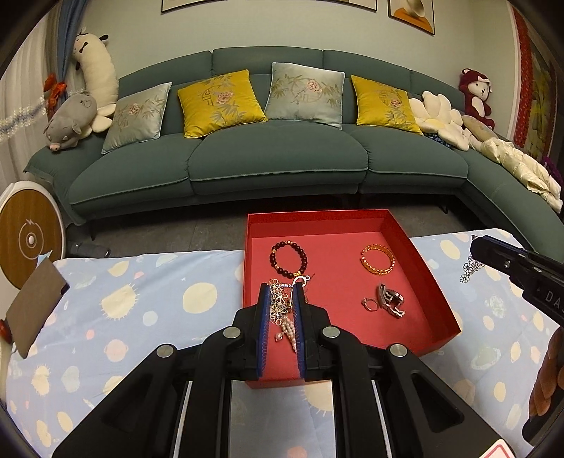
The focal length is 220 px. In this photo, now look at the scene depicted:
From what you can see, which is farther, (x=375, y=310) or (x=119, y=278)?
(x=119, y=278)

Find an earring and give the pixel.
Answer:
(280, 307)

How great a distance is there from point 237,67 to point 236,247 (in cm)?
108.4

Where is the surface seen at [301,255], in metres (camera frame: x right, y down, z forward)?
(0.028, 0.028, 0.328)

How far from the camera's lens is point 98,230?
98.2cm

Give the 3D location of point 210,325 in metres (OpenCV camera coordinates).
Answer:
(-0.089, 0.108, 0.241)

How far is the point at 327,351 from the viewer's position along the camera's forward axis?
6.7 cm

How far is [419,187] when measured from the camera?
0.887 meters

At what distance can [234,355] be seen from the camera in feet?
0.217

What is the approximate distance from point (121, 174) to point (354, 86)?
1.333 metres

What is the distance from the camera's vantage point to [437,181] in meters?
0.844

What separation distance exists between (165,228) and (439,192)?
56.75 inches

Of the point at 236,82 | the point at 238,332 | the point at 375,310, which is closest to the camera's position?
the point at 238,332

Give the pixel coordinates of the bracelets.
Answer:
(289,259)

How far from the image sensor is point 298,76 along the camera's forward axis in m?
0.942

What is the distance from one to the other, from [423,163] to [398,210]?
0.349 meters

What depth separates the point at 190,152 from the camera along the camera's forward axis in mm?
773

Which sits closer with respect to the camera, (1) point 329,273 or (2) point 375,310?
(2) point 375,310

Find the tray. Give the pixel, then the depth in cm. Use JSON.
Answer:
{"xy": [343, 294], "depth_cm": 27.9}

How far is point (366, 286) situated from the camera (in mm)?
288
